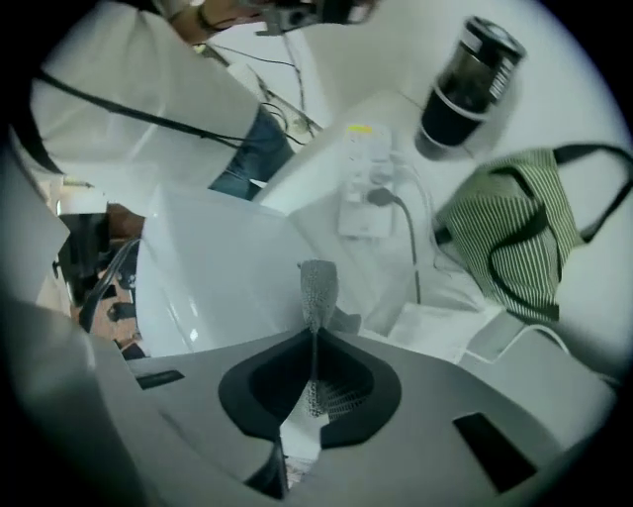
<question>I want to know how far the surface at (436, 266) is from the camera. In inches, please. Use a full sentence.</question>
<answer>Measured from the camera, the surface at (436, 266) is 10.6 in away.</answer>
